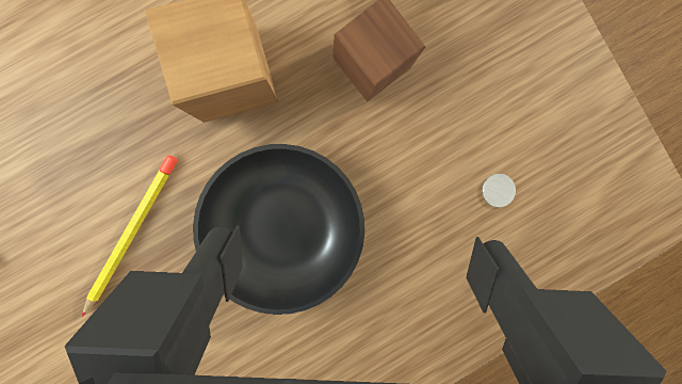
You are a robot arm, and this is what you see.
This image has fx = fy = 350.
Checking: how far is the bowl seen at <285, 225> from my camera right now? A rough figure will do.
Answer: about 0.24 m
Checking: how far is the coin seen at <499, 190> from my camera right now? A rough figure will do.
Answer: about 0.25 m
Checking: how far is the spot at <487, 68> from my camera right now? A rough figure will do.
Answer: about 0.25 m
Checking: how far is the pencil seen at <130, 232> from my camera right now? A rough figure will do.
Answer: about 0.23 m
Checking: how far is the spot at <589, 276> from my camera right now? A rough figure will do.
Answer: about 0.25 m
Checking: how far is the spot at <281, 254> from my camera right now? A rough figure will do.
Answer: about 0.24 m
